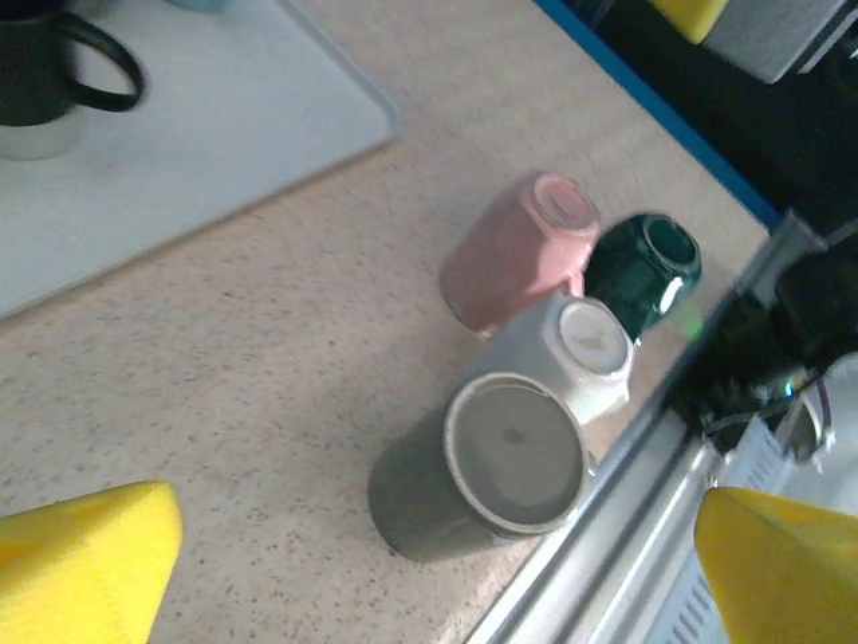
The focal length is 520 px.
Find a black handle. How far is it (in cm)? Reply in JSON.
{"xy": [73, 27], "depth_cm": 27.8}
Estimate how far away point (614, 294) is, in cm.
36.6
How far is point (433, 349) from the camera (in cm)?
37.9
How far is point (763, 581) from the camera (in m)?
0.076
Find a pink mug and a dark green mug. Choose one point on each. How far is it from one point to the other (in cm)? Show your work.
Pink mug: at (528, 247), depth ≈ 32.8 cm
Dark green mug: at (645, 269), depth ≈ 34.6 cm
Difference in the image plane ≈ 8.2 cm
Depth difference = 34.6 − 32.8 = 1.8 cm
Straight-line distance = √(difference in the image plane² + depth difference²) = √(8.2² + 1.8²) = 8.4 cm
